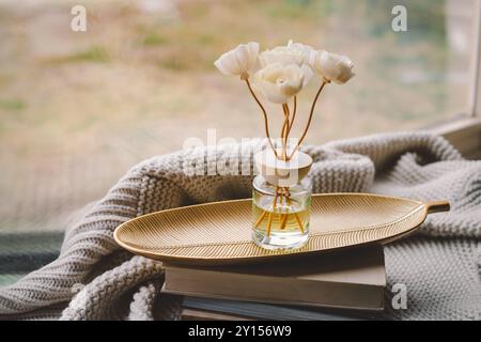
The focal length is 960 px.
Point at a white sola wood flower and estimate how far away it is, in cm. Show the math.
Pixel: (280, 81)
Edge pixels: (254, 88), (308, 72)
Span in pixels = sqrt((308 - 254)^2 + (88 - 72)^2) = 56 px
Physical span: about 5.2 cm
Distance = focal length * physical span / span in pixels = 960 * 5.2 / 56 = 89.1 cm
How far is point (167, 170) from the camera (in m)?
1.064
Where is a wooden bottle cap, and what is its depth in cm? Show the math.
Pixel: (282, 167)
Edge pixels: (255, 165), (309, 169)
Span in pixels = sqrt((309 - 255)^2 + (169 - 165)^2) = 54 px
Physical span: about 5.3 cm
Distance = focal length * physical span / span in pixels = 960 * 5.3 / 54 = 94.2 cm
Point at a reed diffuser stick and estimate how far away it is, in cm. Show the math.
Pixel: (265, 117)
Edge pixels: (247, 78), (276, 156)
Span in pixels = sqrt((276 - 247)^2 + (156 - 78)^2) = 83 px
Physical span: about 8.2 cm
Distance = focal length * physical span / span in pixels = 960 * 8.2 / 83 = 94.8 cm
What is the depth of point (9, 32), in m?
1.309
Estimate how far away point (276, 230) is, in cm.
96.2
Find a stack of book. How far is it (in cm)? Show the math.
Pixel: (284, 288)
Edge pixels: (165, 292), (385, 283)
Span in pixels = sqrt((385 - 165)^2 + (292 - 283)^2) = 220 px
Physical span: about 21.6 cm
Distance = focal length * physical span / span in pixels = 960 * 21.6 / 220 = 94.3 cm
